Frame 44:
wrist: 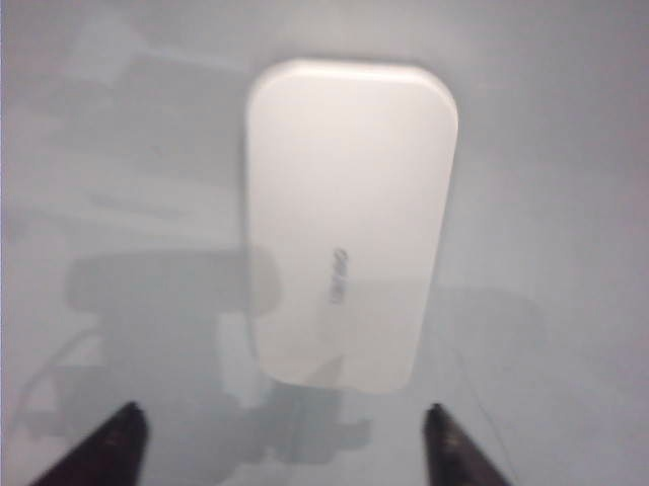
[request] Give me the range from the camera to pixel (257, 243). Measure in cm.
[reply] 16.6
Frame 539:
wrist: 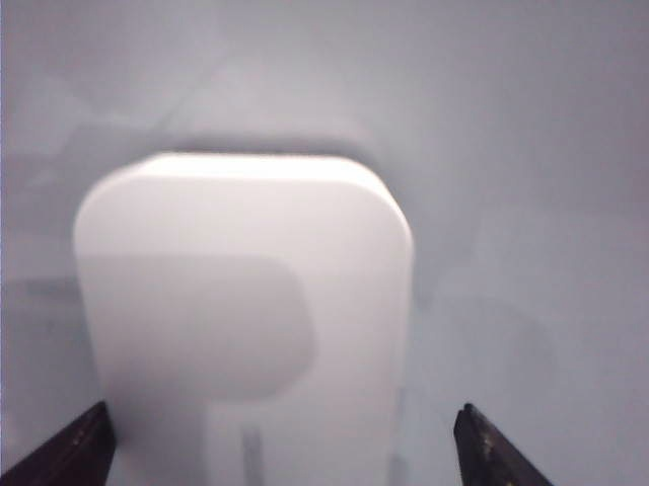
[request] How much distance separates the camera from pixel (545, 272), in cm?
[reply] 11.7
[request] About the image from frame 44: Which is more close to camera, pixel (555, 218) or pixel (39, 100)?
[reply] pixel (39, 100)
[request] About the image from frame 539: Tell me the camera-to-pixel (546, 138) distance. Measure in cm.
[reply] 10.5
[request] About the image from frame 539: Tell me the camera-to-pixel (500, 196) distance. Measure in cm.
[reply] 10.9
